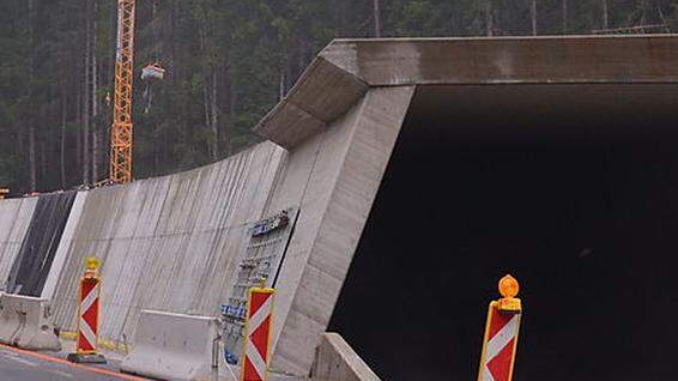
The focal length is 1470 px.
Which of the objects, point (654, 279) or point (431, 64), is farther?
point (654, 279)

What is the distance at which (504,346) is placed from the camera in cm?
1422

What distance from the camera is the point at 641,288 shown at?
99.5ft

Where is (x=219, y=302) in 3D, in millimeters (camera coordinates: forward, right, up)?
(25896, -2085, -1959)

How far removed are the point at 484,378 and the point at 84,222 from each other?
2730 cm

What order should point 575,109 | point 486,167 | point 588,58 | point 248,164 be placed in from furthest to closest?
point 486,167 > point 248,164 > point 575,109 > point 588,58

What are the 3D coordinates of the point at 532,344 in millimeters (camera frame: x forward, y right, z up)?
(32875, 4321, -3435)

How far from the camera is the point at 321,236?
64.2 ft

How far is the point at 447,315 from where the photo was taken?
38409 millimetres

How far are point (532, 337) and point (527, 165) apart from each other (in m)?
3.94

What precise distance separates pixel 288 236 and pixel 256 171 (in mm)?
5421

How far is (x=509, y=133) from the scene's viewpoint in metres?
26.9

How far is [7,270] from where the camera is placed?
4913cm

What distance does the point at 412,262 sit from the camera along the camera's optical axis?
4011 centimetres

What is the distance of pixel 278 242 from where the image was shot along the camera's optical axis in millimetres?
22235

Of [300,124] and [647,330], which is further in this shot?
[647,330]

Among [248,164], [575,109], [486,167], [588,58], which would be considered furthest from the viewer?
[486,167]

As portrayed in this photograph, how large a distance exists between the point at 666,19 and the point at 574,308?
4144 centimetres

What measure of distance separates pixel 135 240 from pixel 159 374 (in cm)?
1496

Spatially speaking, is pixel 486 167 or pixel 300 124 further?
pixel 486 167

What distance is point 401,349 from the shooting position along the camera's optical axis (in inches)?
1339

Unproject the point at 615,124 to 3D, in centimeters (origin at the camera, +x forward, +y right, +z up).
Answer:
(2475, 467, 112)

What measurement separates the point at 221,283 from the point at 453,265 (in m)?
14.4
